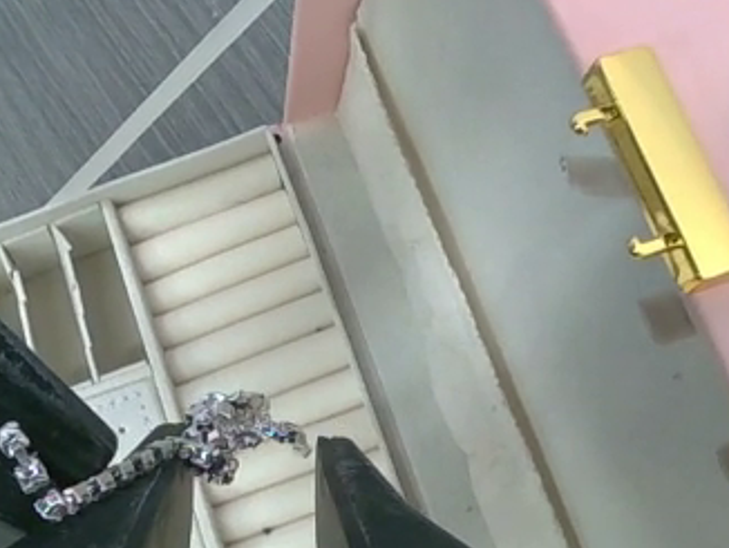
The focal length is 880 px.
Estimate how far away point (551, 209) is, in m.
0.174
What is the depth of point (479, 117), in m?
0.197
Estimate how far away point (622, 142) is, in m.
0.110
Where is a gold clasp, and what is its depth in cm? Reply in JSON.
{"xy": [701, 244], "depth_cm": 10.4}
